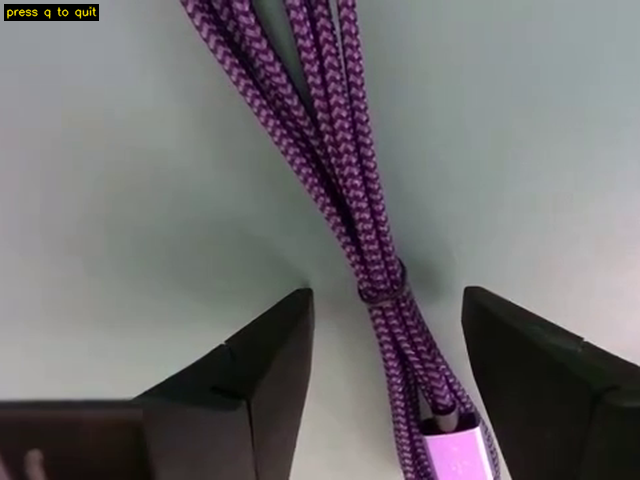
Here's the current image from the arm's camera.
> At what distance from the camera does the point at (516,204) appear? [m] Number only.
0.098
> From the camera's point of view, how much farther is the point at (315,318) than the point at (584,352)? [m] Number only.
0.037
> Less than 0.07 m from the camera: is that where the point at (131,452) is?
yes
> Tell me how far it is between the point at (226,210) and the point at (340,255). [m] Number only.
0.028
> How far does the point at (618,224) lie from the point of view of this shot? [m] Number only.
0.101
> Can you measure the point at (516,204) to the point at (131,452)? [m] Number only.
0.090
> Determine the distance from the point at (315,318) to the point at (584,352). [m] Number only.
0.058
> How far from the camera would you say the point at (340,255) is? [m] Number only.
0.101
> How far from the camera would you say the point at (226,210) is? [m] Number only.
0.097
